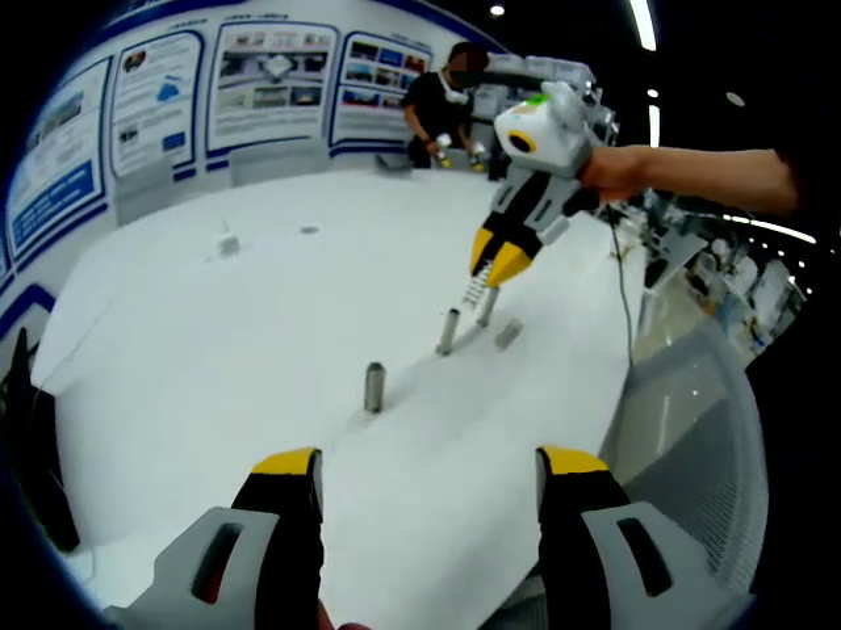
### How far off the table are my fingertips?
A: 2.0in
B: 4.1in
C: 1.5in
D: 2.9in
B

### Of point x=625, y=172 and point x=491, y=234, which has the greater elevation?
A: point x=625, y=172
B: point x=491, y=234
A

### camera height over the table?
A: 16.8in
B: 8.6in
B

